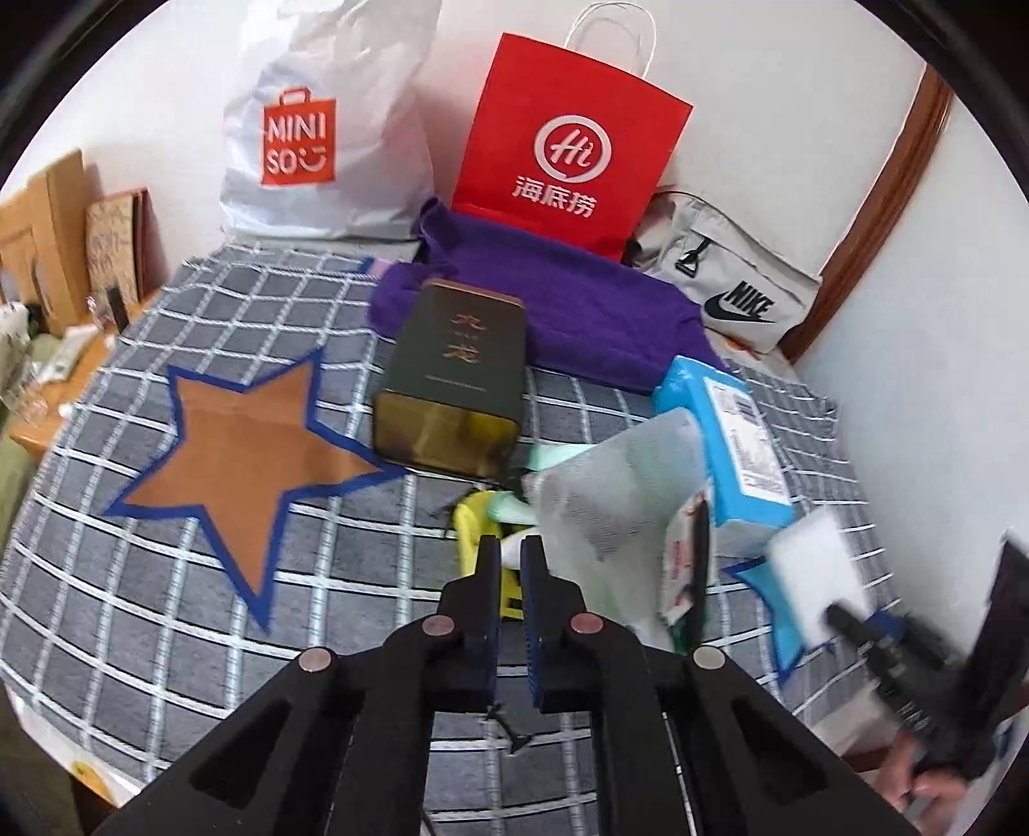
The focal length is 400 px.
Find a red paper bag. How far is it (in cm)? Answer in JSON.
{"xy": [566, 148], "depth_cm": 34.2}
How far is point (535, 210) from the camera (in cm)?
40.7
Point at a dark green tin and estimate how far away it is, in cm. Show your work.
Position in the image: (456, 366)
Edges: (388, 364), (525, 397)
Span in pixels = √((525 - 388)² + (397 - 364)²) = 141 px
Physical span ≈ 7.6 cm
Depth = focal length · physical span / span in pixels = 400 · 7.6 / 141 = 21.6 cm
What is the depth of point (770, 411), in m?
0.439
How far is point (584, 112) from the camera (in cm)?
30.5
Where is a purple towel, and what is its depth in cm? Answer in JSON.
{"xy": [579, 316], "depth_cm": 39.3}
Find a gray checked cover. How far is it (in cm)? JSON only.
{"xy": [192, 610], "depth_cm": 14.1}
